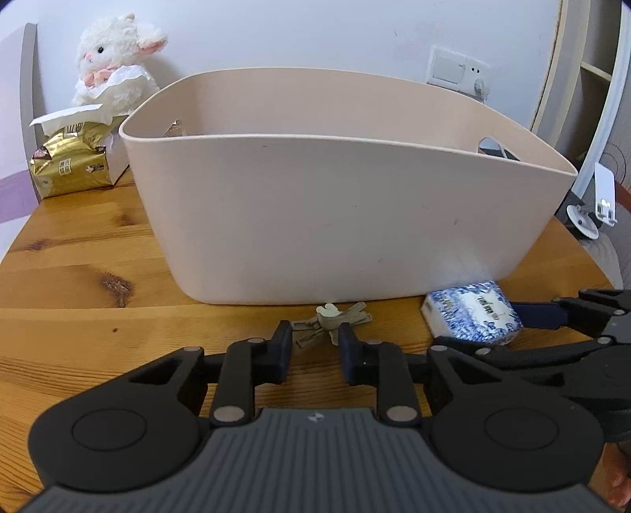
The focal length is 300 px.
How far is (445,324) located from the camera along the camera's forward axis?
0.547 ft

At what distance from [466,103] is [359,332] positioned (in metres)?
0.27

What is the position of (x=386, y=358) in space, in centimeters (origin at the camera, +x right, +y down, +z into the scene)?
(2.2, 3.3, 9.1)

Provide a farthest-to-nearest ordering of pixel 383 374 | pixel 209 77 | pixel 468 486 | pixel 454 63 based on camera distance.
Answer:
pixel 454 63 → pixel 209 77 → pixel 383 374 → pixel 468 486

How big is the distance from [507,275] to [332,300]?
14.6 cm

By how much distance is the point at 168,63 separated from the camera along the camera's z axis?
0.38 metres

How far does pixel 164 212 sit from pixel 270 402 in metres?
0.11

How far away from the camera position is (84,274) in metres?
0.19

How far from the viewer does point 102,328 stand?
16.0 centimetres

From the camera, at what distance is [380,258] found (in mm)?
150

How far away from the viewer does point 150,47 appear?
29.4 centimetres

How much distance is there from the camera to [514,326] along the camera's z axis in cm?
16.4

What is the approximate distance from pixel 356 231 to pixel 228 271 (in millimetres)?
68

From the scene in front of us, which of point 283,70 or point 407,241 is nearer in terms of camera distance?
point 407,241

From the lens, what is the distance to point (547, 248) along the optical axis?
0.915ft

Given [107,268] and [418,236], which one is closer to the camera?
[418,236]

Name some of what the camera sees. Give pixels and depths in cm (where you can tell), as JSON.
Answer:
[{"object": "wooden table", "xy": [79, 253], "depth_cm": 20.6}, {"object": "gold tissue bag", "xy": [71, 166]}, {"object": "white plush lamb", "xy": [114, 63], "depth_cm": 27.5}]

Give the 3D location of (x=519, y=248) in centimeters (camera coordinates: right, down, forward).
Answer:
(14.3, -0.6, 17.5)
